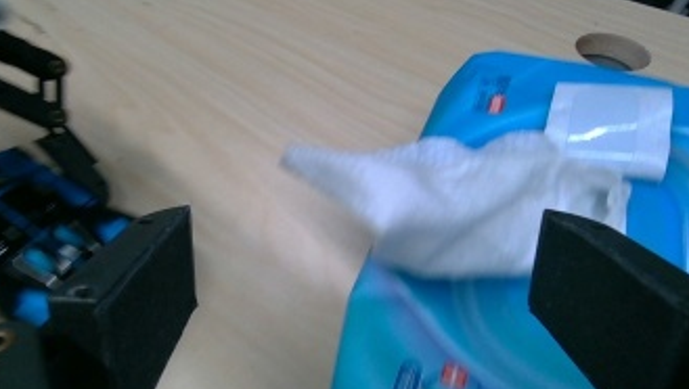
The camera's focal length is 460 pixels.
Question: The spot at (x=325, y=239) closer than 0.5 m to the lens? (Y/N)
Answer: Y

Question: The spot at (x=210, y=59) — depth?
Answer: ~0.326 m

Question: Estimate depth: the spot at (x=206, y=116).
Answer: ~0.284 m

